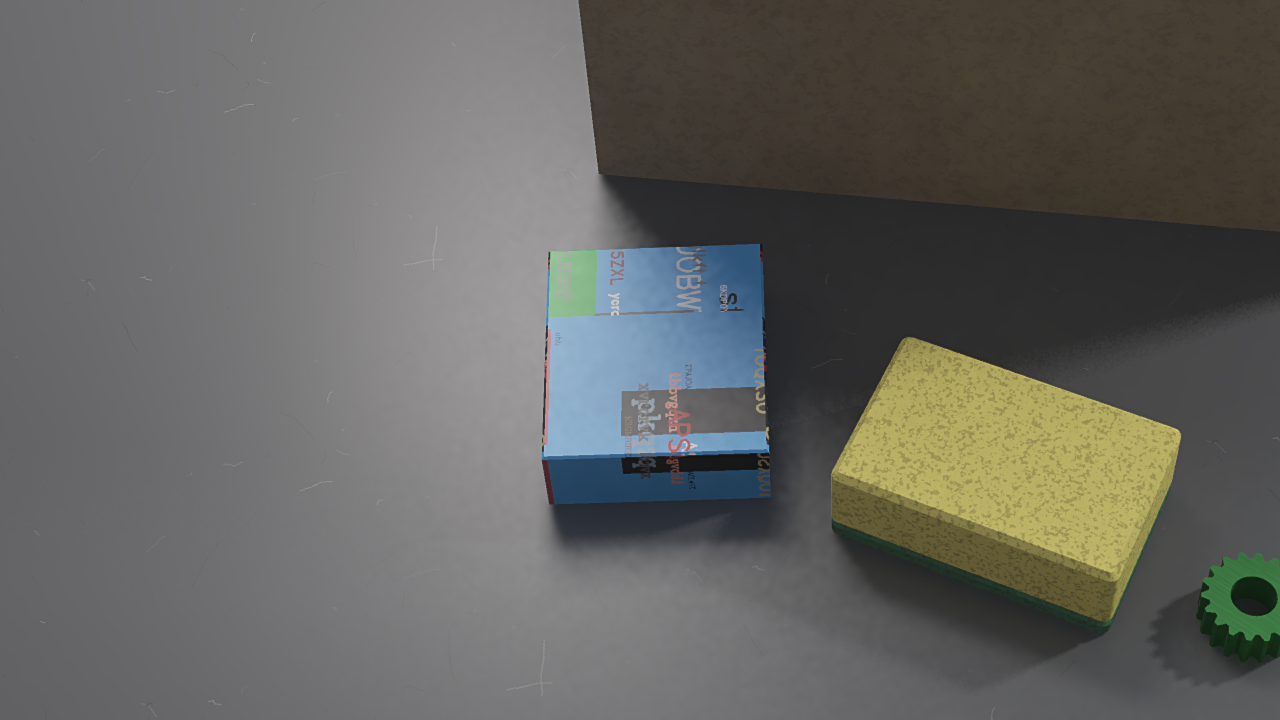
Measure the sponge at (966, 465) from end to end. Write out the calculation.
Real span ≈ 9.5 cm
Endpoints: (857, 425), (1150, 535)
Span in the image = √((1150 - 857)² + (535 - 425)²) = 313 px
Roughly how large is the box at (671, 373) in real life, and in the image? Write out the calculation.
Real span ≈ 7.2 cm
Endpoints: (544, 378), (766, 370)
Span in the image = √((766 - 544)² + (378 - 370)²) = 222 px
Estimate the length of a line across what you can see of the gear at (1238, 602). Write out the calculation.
Real span ≈ 3.1 cm
Endpoints: (1238, 555), (1238, 655)
Span in the image = 655 - 555 = 100 px
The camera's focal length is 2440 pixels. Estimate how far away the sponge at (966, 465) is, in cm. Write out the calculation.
Depth = focal length × real span / span in the image = 2440 × 9.5 / 313 = 74.1 cm
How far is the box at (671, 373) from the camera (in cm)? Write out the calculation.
Depth = focal length × real span / span in the image = 2440 × 7.2 / 222 = 79.1 cm
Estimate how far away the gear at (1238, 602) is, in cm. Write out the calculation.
Depth = focal length × real span / span in the image = 2440 × 3.1 / 100 = 75.6 cm
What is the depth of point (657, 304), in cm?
80.2
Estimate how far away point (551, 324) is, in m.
0.800
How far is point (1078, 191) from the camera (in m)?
0.839
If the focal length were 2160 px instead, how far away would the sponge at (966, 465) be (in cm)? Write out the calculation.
Depth = focal length × real span / span in the image = 2160 × 9.5 / 313 = 65.6 cm
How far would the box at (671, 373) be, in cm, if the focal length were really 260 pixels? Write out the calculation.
Depth = focal length × real span / span in the image = 260 × 7.2 / 222 = 8.4 cm
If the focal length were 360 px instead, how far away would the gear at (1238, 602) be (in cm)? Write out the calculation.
Depth = focal length × real span / span in the image = 360 × 3.1 / 100 = 11.2 cm
